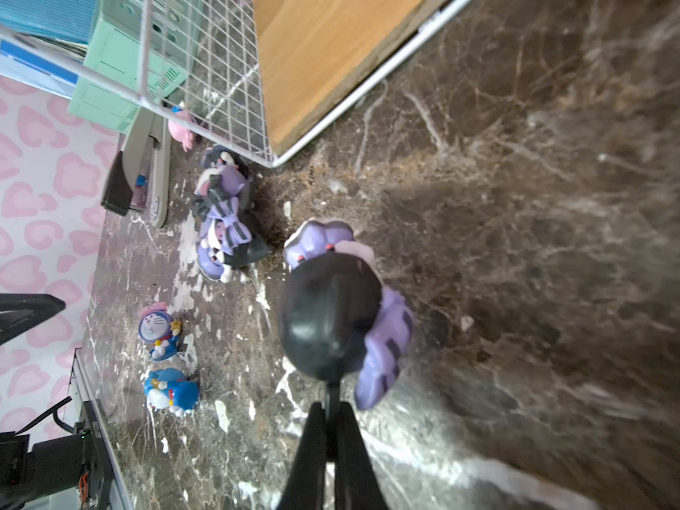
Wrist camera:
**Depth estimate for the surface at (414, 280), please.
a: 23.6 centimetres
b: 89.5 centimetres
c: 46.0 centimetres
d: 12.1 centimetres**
d: 12.1 centimetres

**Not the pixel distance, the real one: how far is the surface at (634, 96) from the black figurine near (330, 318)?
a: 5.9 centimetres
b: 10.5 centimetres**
b: 10.5 centimetres

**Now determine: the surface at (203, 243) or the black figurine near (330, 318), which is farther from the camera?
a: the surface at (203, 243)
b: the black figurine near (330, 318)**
a: the surface at (203, 243)

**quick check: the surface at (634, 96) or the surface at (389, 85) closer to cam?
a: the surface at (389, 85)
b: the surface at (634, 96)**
b: the surface at (634, 96)

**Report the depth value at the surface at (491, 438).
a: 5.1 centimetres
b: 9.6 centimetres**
b: 9.6 centimetres

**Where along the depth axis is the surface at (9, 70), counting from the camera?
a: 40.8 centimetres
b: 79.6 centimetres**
a: 40.8 centimetres

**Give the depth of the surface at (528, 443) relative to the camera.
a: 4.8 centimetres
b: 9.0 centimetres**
b: 9.0 centimetres

